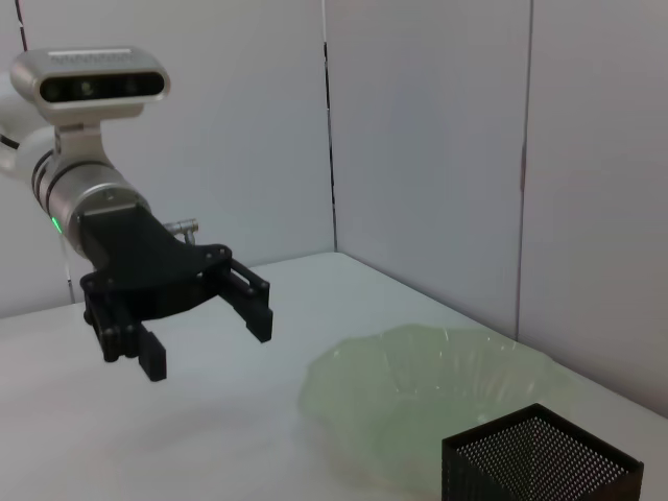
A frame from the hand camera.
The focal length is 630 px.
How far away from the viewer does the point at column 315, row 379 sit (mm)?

Somewhere near 528 millimetres.

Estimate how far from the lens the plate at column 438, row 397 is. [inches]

I'd estimate 22.7 inches.

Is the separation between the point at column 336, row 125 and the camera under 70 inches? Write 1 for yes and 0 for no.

1

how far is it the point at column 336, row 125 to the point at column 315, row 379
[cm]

Somewhere around 54.2 centimetres.

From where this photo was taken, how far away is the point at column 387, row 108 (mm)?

Maybe 853 millimetres.

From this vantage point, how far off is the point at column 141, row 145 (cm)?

The point at column 141, row 145 sits about 87.3 centimetres away.

